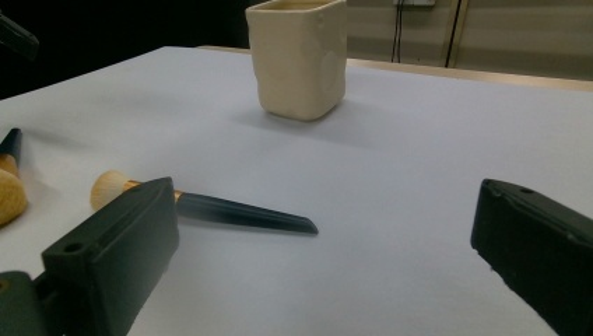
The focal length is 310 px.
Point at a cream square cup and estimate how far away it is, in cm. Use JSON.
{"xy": [297, 28], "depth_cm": 26.3}
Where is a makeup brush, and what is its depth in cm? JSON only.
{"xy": [199, 206], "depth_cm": 20.9}
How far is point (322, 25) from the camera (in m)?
0.268
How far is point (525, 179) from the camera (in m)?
0.220
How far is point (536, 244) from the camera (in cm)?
6.7
